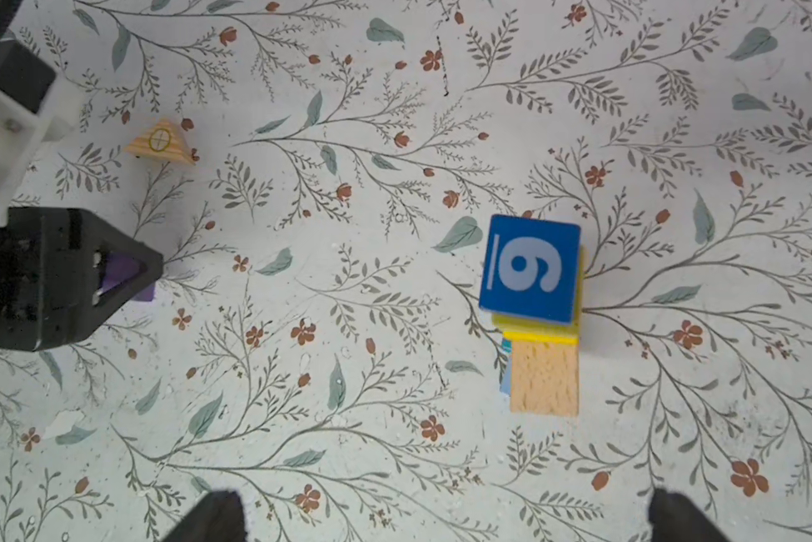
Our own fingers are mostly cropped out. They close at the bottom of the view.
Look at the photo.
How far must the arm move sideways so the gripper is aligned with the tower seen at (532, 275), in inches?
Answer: The TCP must translate sideways to align with the tower seen at (532, 275), by 1.2 in right.
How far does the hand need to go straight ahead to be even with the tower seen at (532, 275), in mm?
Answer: Only counting the approach direction, the tower seen at (532, 275) is forward of the fingertip plane by 88 mm.
